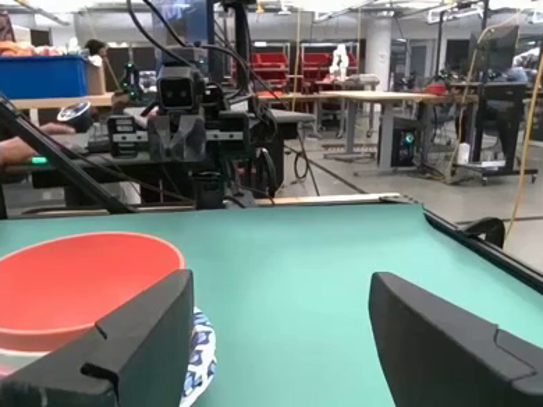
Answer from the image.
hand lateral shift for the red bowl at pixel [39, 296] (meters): left by 0.173
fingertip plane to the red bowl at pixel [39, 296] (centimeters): 22.1
